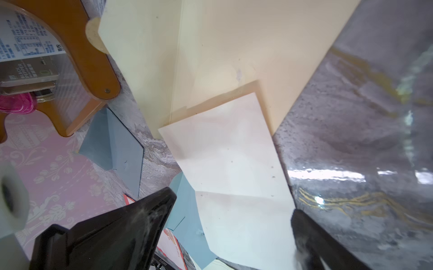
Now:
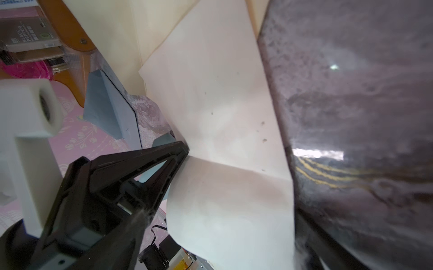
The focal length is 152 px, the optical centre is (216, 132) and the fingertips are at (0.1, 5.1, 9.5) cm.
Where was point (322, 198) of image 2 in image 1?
[315, 216]
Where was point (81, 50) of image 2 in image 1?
[102, 98]
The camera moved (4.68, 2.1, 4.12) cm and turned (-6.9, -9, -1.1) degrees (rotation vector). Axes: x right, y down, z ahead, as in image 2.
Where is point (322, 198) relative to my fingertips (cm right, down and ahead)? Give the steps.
Same point in image 1: (315, 216)
Lens distortion: small
With the camera's turn undone = (315, 216) rotated by (6.9, 9, 1.1) degrees = (344, 204)
Disparity in x = 344 - 322 = 22 px
Pixels from centre = 344 - 216 = 128 px
Depth = (focal length * move right - pixels from centre * move ahead) / disparity = (152 * 4.68 - 128 * 4.12) / 22 = (711.36 - 527.36) / 22 = 184 / 22 = 8.4 cm
Right of the camera ~ 5.8 cm
Down from the camera ~ 3.4 cm
Offset = (right, down, depth) - fingertips = (5.8, 3.4, 8.4) - (0.1, 5.1, 9.5) = (5.7, -1.7, -1.1) cm
Would closing now pinch that exact spot? no
